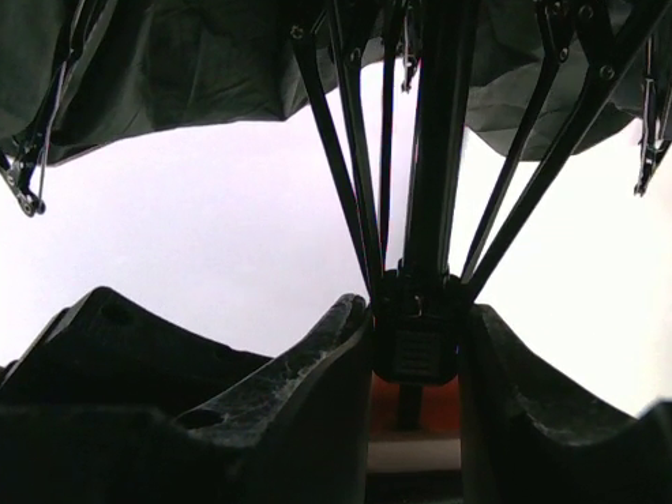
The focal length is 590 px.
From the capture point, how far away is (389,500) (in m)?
0.14

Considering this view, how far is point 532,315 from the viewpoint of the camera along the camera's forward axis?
0.51m

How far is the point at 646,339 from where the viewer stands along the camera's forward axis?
1.287ft

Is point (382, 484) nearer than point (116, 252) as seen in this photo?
Yes

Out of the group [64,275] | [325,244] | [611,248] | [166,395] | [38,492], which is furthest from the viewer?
[325,244]

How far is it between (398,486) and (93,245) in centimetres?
53.3

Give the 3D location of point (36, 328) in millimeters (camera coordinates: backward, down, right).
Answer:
(-600, 72, -277)

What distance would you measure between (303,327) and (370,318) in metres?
0.56

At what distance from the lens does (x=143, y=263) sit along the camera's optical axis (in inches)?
24.65

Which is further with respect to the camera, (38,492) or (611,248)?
(611,248)

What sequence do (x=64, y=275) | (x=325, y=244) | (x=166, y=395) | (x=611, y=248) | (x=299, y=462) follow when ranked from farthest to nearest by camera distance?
1. (x=325, y=244)
2. (x=64, y=275)
3. (x=611, y=248)
4. (x=166, y=395)
5. (x=299, y=462)

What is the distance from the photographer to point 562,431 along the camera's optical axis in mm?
65

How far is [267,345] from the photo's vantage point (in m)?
0.68

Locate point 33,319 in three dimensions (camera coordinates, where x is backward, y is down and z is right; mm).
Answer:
(-599, 63, -279)

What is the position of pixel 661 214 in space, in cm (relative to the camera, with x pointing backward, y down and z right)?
(-40.0, -2.7, 23.9)

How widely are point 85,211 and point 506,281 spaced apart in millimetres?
410

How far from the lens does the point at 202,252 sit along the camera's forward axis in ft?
2.11

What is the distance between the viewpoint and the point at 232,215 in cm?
65.0

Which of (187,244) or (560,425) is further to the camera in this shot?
(187,244)

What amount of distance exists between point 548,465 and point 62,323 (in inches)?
5.79

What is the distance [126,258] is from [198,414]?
571 millimetres

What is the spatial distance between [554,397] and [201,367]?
118 mm

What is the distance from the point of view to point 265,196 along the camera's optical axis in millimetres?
659
